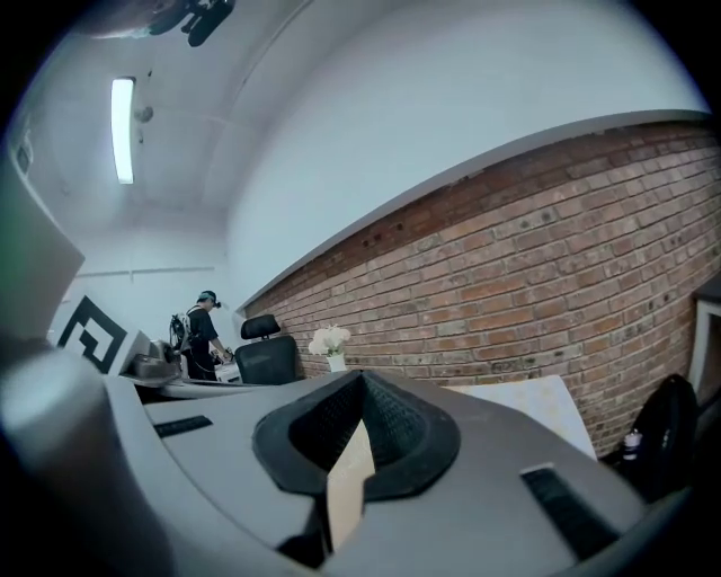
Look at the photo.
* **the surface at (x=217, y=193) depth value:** 1.993 meters
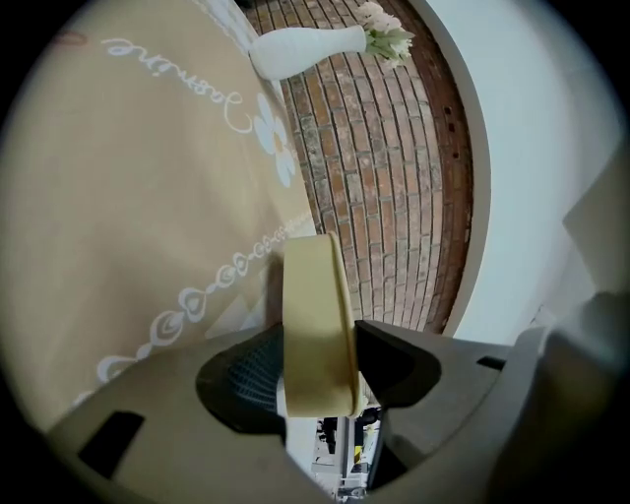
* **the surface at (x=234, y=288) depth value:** 0.102 meters
